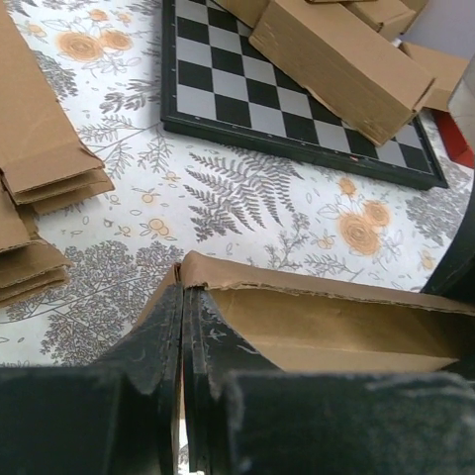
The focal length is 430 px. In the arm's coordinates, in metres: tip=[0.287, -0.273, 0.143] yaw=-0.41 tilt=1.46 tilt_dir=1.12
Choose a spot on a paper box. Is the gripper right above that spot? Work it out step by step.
Paper box: at (320, 324)
Where the gripper would land: (117, 388)
Gap right in the picture ≈ 0.054 m
Gap up in the picture ≈ -0.003 m
Picture right, in the arm's axes = (cos(yaw), sin(yaw)) = (cos(-0.41), sin(-0.41)) = (0.917, -0.399)
Picture up, in the arm's axes = (-sin(yaw), cos(yaw)) = (0.399, 0.917)
Move = gap right × picture right + gap up × picture up = 0.054 × (0.917, -0.399) + (-0.003) × (0.399, 0.917) = (0.048, -0.024) m
New position = tip + move = (0.287, -0.273) + (0.048, -0.024) = (0.335, -0.297) m
Length of the move = √(0.048² + (-0.024)²) = 0.054 m
Lined up (within 0.02 m)? 0.054 ≥ 0.02, so no
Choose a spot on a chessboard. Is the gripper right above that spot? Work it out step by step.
Chessboard: at (235, 103)
Where the gripper would land: (117, 388)
Gap right in the picture ≈ 0.080 m
Gap up in the picture ≈ 0.259 m
Picture right, in the arm's axes = (cos(yaw), sin(yaw)) = (cos(-0.41), sin(-0.41)) = (0.917, -0.399)
Picture up, in the arm's axes = (-sin(yaw), cos(yaw)) = (0.399, 0.917)
Move = gap right × picture right + gap up × picture up = 0.080 × (0.917, -0.399) + 0.259 × (0.399, 0.917) = (0.177, 0.206) m
New position = tip + move = (0.287, -0.273) + (0.177, 0.206) = (0.464, -0.067) m
Length of the move = √(0.177² + 0.206²) = 0.272 m
Lined up (within 0.02 m)? 0.272 ≥ 0.02, so no
